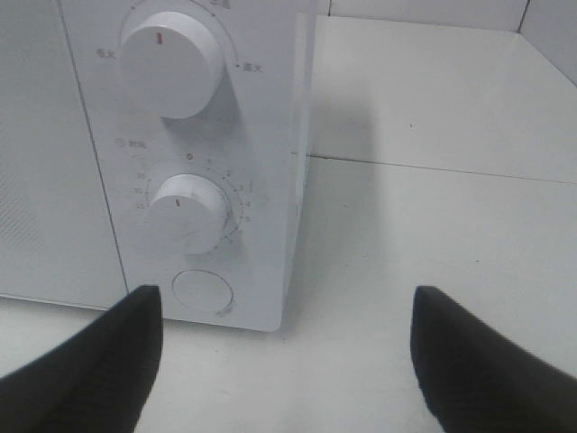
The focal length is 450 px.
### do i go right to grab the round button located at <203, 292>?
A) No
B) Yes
A

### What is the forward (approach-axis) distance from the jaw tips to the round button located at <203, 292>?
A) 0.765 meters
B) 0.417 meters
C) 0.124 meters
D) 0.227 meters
C

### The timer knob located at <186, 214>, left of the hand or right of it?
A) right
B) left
B

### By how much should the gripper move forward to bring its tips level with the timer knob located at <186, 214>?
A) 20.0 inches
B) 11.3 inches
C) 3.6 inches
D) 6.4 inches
C

